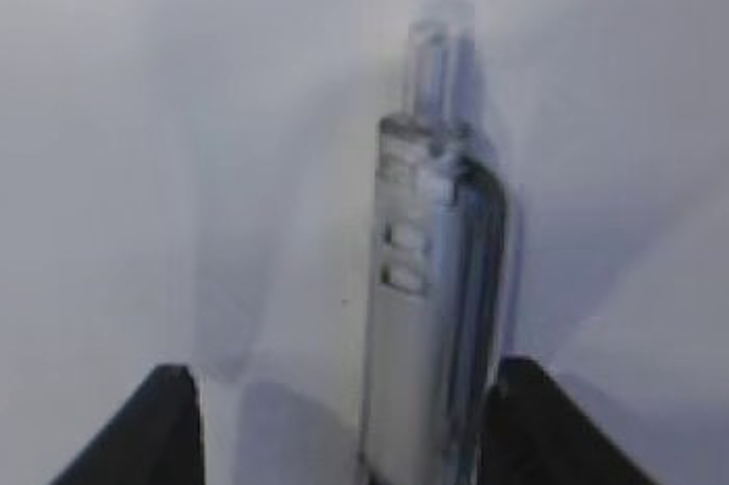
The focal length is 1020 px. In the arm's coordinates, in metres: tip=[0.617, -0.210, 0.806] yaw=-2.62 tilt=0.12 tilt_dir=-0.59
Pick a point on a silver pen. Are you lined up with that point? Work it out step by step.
Silver pen: pixel (421, 406)
Spot straight below the gripper: (339, 350)
Error right in the picture ≈ 0.010 m
Error up in the picture ≈ -0.002 m
Picture right, in the arm's axes = (cos(yaw), sin(yaw)) = (cos(-2.62), sin(-2.62)) = (-0.867, -0.498)
Picture up, in the arm's axes = (-sin(yaw), cos(yaw)) = (0.498, -0.867)
Move = error right × picture right + error up × picture up = 0.010 × (-0.867, -0.498) + (-0.002) × (0.498, -0.867) = (-0.010, -0.003) m
New position = tip + move = (0.617, -0.210) + (-0.010, -0.003) = (0.607, -0.213) m
Length of the move = √((-0.010)² + (-0.003)²) = 0.010 m
Lined up (within 0.02 m)? 0.010 < 0.02, so yes
